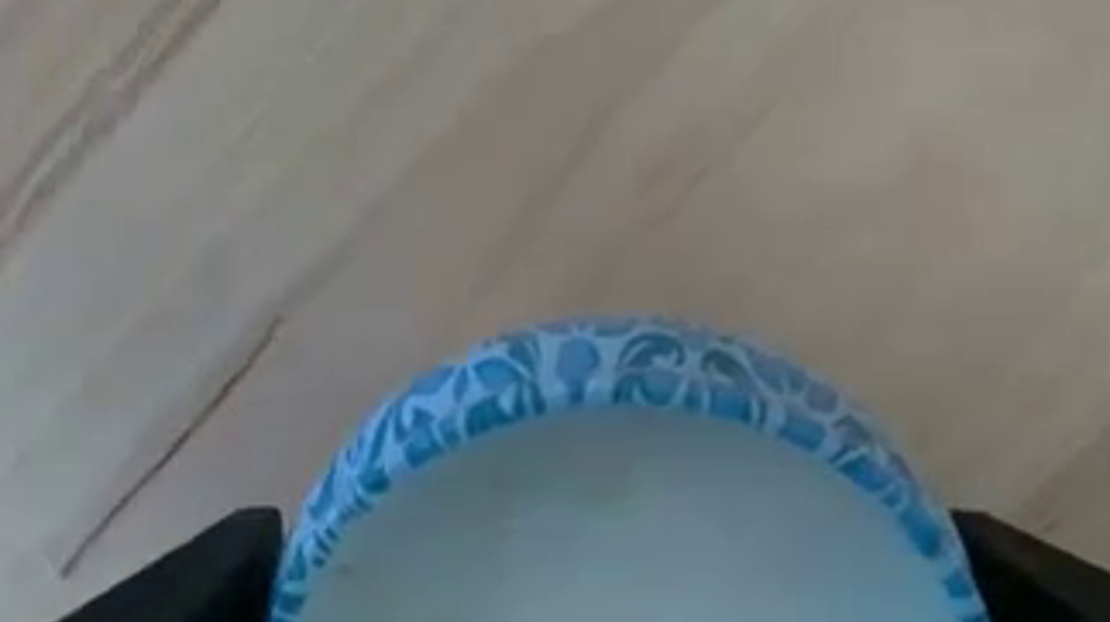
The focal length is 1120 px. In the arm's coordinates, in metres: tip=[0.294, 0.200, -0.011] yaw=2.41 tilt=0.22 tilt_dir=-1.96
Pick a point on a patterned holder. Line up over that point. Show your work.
Patterned holder: pixel (596, 362)
Spot straight below the gripper: (624, 562)
Error right in the image ≈ -0.002 m
Error up in the image ≈ 0.023 m
Image right, in the arm's axes = (cos(yaw), sin(yaw)) = (cos(2.41), sin(2.41)) = (-0.744, 0.668)
Image up, in the arm's axes = (-sin(yaw), cos(yaw)) = (-0.668, -0.744)
Move = error right × image right + error up × image up = -0.002 × (-0.744, 0.668) + 0.023 × (-0.668, -0.744) = (-0.014, -0.018) m
Goal = tip + move = (0.294, 0.200) + (-0.014, -0.018) = (0.280, 0.182) m
Distance to move = √((-0.014)² + (-0.018)²) = 0.023 m
Already lined up (within 0.02 m)? 0.023 ≥ 0.02, so no
